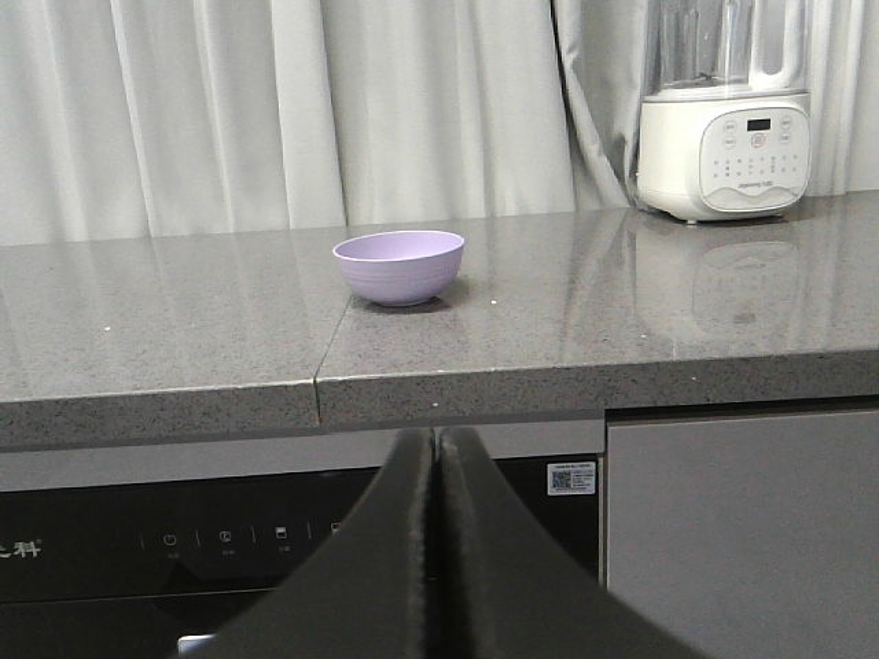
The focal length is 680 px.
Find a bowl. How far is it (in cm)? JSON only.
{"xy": [394, 268], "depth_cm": 63.7}
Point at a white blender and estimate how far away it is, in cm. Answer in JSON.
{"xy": [724, 109], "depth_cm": 88.3}
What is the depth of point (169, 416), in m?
0.54
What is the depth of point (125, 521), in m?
0.58
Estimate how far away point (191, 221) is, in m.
1.15
